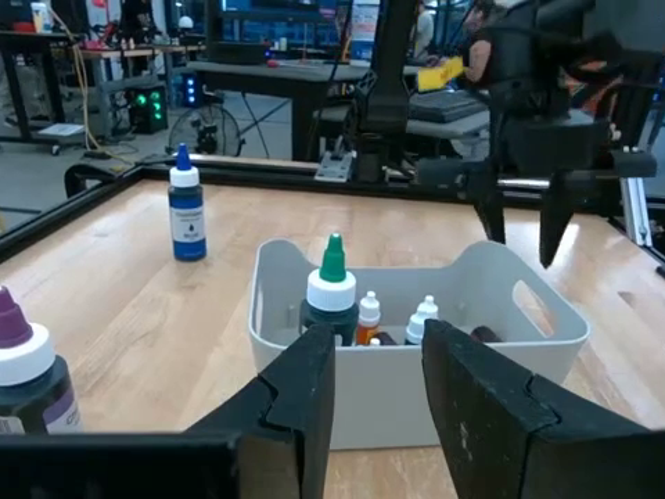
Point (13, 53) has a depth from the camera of 134 inches.
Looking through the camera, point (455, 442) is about 3 inches away.
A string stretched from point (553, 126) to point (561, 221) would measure 4 inches.
